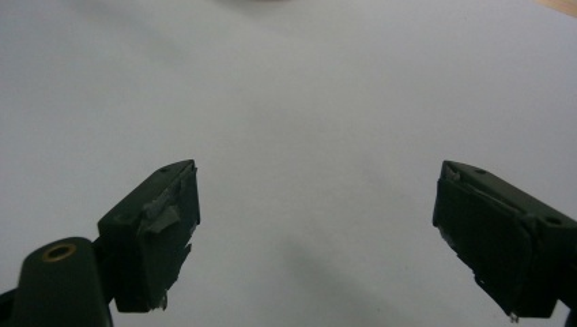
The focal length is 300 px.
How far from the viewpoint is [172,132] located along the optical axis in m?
0.184

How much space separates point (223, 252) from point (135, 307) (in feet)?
0.276

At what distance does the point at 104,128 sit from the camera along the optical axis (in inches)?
7.13

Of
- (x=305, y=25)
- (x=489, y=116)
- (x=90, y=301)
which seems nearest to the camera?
(x=90, y=301)

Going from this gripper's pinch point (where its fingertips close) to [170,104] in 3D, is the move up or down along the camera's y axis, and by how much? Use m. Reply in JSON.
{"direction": "up", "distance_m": 0.046}

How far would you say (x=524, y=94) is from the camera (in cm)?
23.3

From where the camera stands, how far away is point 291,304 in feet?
0.468

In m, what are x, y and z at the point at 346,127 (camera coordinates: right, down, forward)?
(0.039, -0.024, 0.199)

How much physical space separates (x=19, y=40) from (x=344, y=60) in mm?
240

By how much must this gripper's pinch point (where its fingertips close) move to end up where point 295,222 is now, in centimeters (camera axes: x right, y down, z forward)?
(-0.4, 2.6, 5.1)

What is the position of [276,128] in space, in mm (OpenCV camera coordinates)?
(-7, -22, 194)

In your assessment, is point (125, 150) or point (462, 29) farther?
point (462, 29)

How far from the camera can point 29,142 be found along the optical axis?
6.75 inches

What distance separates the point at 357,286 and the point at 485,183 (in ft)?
0.309

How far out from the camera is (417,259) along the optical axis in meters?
0.159

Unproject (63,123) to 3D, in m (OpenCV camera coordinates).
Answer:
(-0.138, -0.024, 0.180)

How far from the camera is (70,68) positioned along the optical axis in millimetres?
203

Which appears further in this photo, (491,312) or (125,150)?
(125,150)

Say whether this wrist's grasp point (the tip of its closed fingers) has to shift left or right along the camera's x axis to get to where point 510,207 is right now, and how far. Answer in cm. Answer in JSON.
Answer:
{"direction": "right", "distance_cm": 4.2}

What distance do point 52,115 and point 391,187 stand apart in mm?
214

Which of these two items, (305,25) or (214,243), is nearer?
(214,243)

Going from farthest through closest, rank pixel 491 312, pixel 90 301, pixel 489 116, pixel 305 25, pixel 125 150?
pixel 305 25
pixel 489 116
pixel 125 150
pixel 491 312
pixel 90 301

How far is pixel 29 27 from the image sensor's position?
0.724ft

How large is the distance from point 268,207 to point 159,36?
0.165 metres

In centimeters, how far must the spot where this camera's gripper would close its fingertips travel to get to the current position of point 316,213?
5.9

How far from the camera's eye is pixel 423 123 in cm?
20.8
